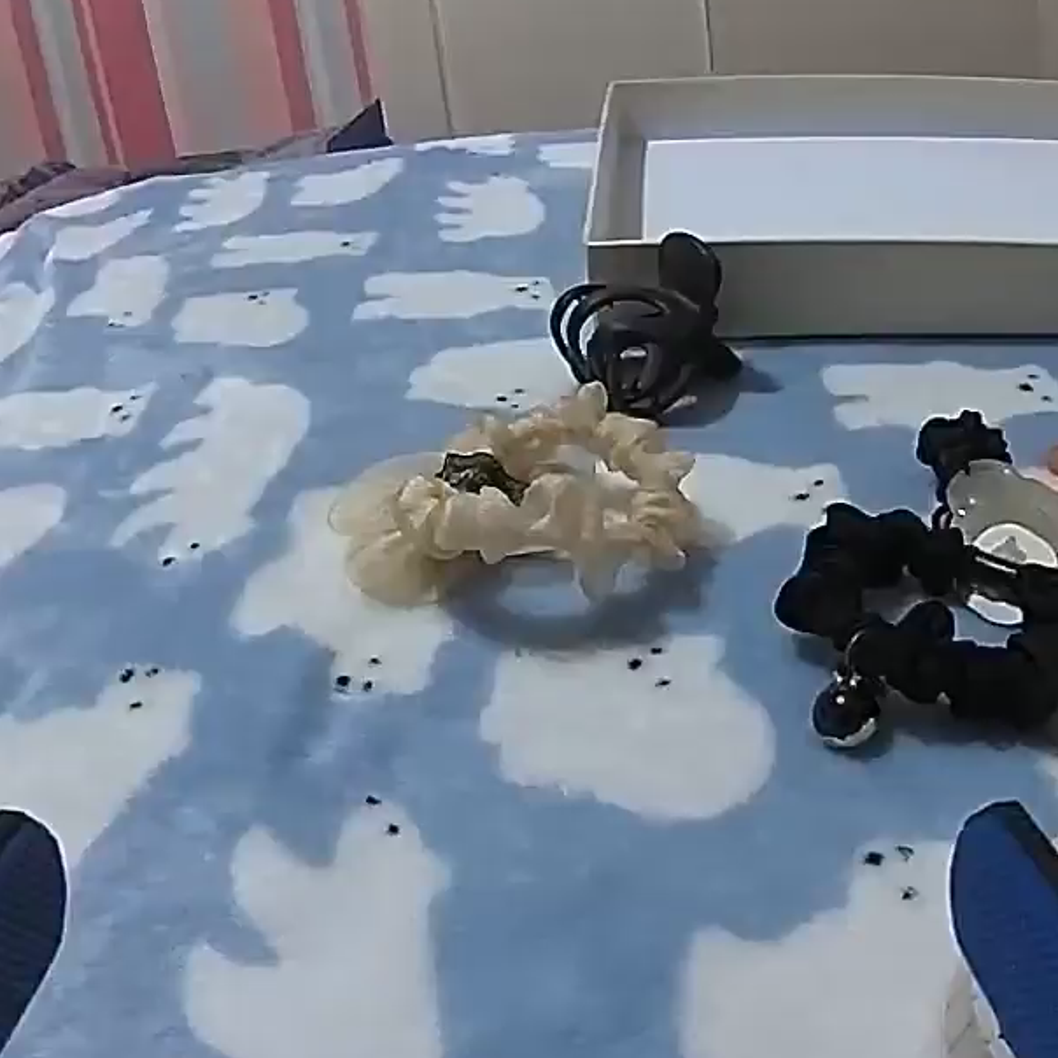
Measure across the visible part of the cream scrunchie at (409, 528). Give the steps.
True span ≈ 8.5 cm
Edges: (347, 565), (692, 459)
Span in the image = √((692 - 347)² + (565 - 459)²) = 361 px
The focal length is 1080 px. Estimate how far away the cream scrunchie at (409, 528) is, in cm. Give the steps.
Distance = focal length · true span / span in the image = 1080 · 8.5 / 361 = 25.4 cm
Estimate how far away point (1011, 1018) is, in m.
0.092
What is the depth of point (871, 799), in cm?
18.8
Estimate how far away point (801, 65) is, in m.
1.144
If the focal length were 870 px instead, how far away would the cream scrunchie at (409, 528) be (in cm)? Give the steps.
Distance = focal length · true span / span in the image = 870 · 8.5 / 361 = 20.5 cm
